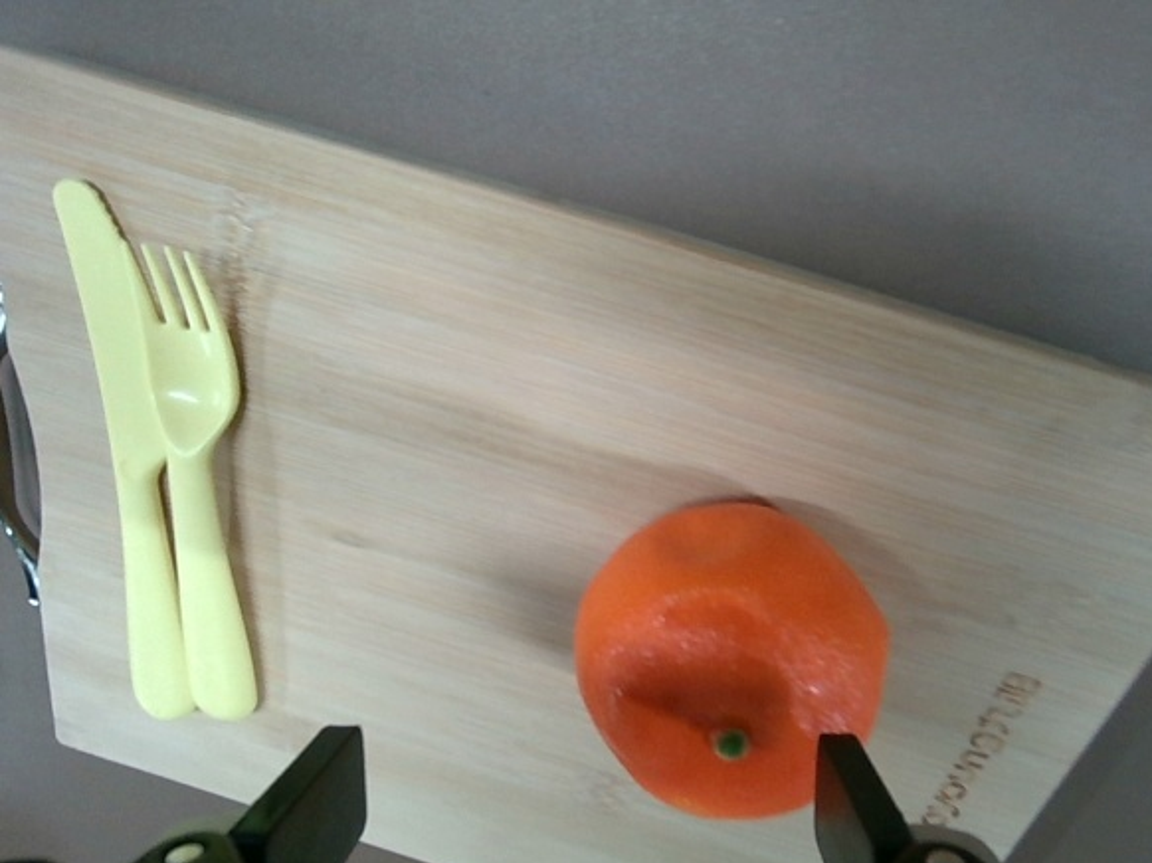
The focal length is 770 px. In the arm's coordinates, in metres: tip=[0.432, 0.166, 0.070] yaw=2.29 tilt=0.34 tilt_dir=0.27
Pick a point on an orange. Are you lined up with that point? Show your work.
Orange: pixel (733, 644)
Going straight down, the gripper lands at: (603, 731)
Gap right in the picture ≈ 0.029 m
Gap up in the picture ≈ 0.027 m
Picture right, in the arm's axes = (cos(yaw), sin(yaw)) = (cos(2.29), sin(2.29)) = (-0.659, 0.752)
Picture up, in the arm's axes = (-sin(yaw), cos(yaw)) = (-0.752, -0.659)
Move = gap right * picture right + gap up * picture up = 0.029 * (-0.659, 0.752) + 0.027 * (-0.752, -0.659) = (-0.039, 0.004) m
New position = tip + move = (0.432, 0.166) + (-0.039, 0.004) = (0.393, 0.170) m
Length of the move = sqrt((-0.039)^2 + 0.004^2) = 0.039 m
Lined up (within 0.02 m)? 0.039 >= 0.02, so no
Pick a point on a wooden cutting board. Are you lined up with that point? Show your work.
Wooden cutting board: pixel (495, 377)
Going straight down, the gripper lands at: (603, 731)
Gap right in the picture ≈ -0.034 m
Gap up in the picture ≈ 0.071 m
Picture right, in the arm's axes = (cos(yaw), sin(yaw)) = (cos(2.29), sin(2.29)) = (-0.659, 0.752)
Picture up, in the arm's axes = (-sin(yaw), cos(yaw)) = (-0.752, -0.659)
Move = gap right * picture right + gap up * picture up = -0.034 * (-0.659, 0.752) + 0.071 * (-0.752, -0.659) = (-0.031, -0.072) m
New position = tip + move = (0.432, 0.166) + (-0.031, -0.072) = (0.401, 0.094) m
Length of the move = sqrt((-0.031)^2 + (-0.072)^2) = 0.078 m
Lined up (within 0.02 m)? 0.078 >= 0.02, so no
